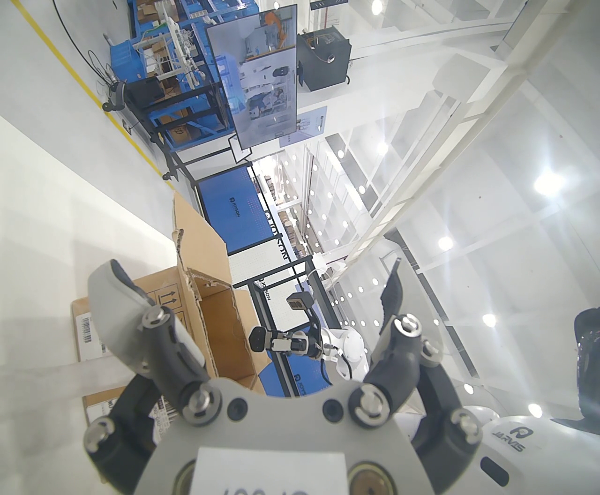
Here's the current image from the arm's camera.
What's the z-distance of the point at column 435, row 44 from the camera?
Approx. 330.0 centimetres
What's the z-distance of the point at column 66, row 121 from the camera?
Approx. 131.3 centimetres
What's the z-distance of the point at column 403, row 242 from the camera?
Approx. 590.2 centimetres
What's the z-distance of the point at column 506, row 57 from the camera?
Approx. 296.3 centimetres
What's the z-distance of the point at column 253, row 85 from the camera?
Approx. 245.9 centimetres
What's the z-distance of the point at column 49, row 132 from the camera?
Approx. 115.5 centimetres
